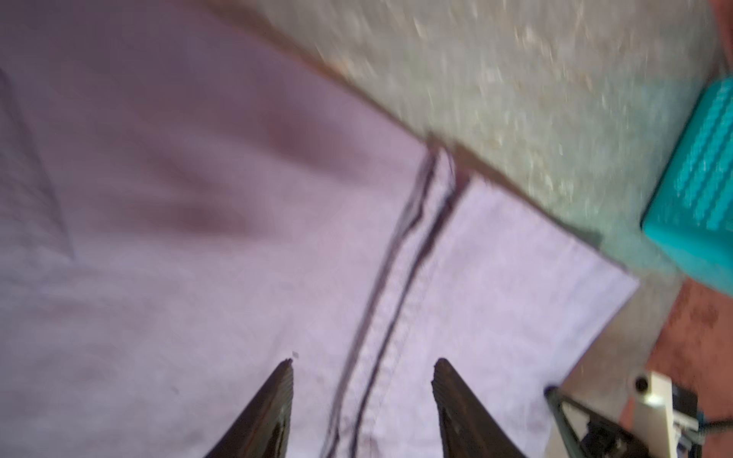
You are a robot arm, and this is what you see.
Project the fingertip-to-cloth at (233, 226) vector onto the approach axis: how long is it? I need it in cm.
5.7 cm along the approach axis.
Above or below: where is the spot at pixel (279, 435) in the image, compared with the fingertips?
The spot at pixel (279, 435) appears below the fingertips in the image.
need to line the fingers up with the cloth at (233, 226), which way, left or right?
Going by the photo, left.
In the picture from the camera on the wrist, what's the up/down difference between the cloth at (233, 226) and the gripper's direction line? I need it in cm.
Looks like 2.9 cm up.
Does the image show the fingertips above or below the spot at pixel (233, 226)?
The fingertips appear below the spot at pixel (233, 226) in the image.
